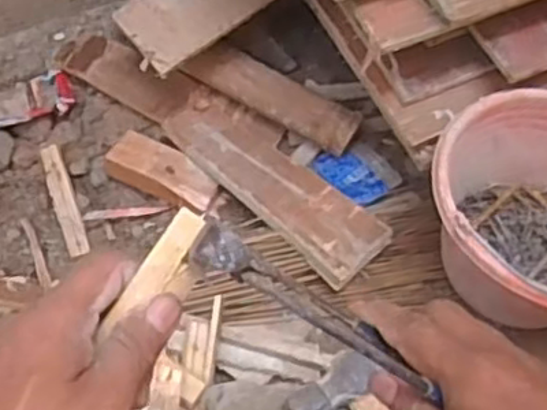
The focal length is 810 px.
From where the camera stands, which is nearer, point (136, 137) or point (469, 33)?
point (469, 33)

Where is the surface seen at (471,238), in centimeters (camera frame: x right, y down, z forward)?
(18.6, 3.1, 77.1)

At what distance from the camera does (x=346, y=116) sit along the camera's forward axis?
1.00 metres

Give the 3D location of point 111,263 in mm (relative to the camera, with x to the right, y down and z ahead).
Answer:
(-67, 24, 337)

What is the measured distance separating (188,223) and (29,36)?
0.85 metres

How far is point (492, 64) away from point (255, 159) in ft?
0.98

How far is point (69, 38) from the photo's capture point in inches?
43.17

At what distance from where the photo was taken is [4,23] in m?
1.08

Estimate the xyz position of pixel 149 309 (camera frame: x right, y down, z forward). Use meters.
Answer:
(-0.051, 0.043, 0.339)

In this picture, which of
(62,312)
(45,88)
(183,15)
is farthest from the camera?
(45,88)

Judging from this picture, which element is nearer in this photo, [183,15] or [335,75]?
[183,15]

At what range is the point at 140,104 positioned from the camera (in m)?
1.07

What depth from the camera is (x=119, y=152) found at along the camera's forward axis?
1.00 m

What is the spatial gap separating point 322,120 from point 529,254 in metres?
0.29

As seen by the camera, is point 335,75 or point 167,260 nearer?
point 167,260

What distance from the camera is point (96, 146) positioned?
3.436 feet

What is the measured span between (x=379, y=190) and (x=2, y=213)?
0.47m

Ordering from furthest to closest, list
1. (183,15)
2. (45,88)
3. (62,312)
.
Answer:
(45,88)
(183,15)
(62,312)

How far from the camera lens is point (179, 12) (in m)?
0.96

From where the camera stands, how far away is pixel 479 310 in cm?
91.7

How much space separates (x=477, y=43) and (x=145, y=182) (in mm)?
428

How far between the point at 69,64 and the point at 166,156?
0.20m

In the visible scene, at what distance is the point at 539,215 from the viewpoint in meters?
0.94
